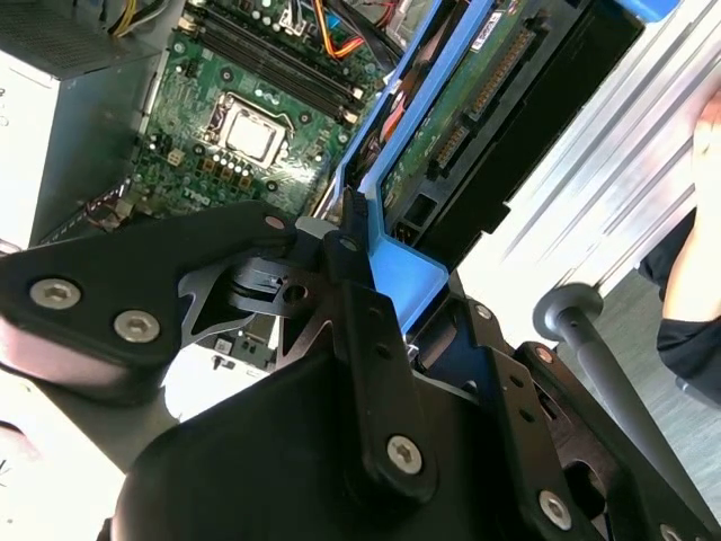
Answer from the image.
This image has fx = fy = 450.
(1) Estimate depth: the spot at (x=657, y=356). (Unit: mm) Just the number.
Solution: 1640
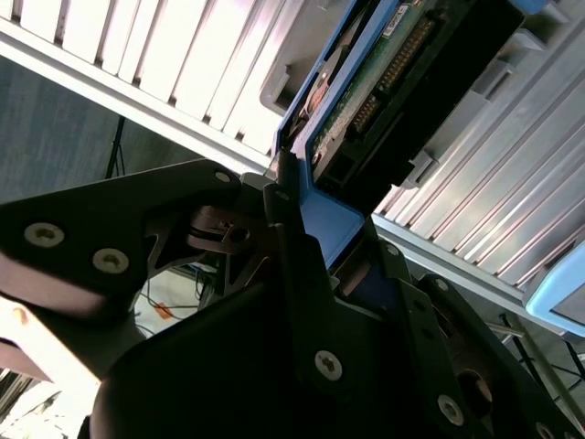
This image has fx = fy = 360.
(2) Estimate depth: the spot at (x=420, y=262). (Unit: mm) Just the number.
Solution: 489
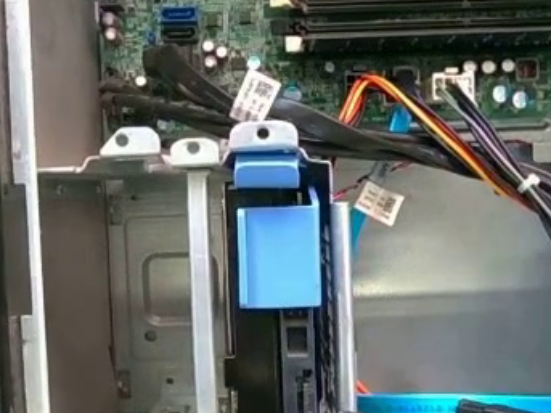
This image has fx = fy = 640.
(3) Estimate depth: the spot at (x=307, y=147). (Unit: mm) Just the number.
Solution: 244
